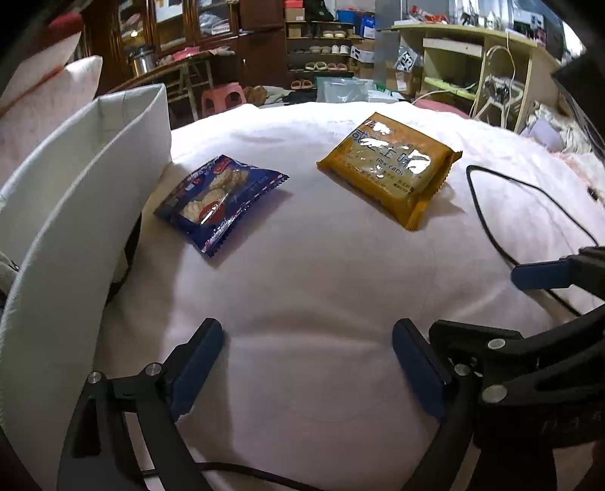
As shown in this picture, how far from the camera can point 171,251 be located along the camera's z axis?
137 mm

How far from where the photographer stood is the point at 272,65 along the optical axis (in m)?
1.39

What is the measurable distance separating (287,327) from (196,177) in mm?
141

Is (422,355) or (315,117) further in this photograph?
(315,117)

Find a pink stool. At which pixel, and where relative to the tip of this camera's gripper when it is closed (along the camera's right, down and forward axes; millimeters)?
[221,98], offset (-534, -1047, 1029)

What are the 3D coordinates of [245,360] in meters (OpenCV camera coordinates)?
(-0.027, 0.046, 0.097)

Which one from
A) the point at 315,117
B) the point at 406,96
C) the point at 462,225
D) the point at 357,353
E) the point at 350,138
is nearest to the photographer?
the point at 357,353

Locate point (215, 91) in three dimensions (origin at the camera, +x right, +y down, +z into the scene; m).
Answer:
(-0.572, -1.054, 1.117)

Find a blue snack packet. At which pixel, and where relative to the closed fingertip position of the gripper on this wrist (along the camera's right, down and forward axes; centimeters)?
(221, 202), offset (-5.7, -7.3, 1.8)

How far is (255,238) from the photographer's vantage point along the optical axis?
140 millimetres

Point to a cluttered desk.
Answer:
[469,57]

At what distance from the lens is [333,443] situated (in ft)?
0.24

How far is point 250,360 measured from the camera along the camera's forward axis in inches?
3.83

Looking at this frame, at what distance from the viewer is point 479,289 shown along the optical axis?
0.11 metres

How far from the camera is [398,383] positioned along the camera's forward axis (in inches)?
3.40

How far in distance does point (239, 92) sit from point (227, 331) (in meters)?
1.64

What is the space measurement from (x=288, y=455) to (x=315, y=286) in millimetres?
83

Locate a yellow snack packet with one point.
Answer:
(390,168)

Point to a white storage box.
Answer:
(81, 196)

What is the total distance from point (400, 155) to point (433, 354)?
5.38 inches

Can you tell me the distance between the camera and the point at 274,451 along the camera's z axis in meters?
0.07

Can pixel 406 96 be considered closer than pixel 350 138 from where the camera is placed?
No
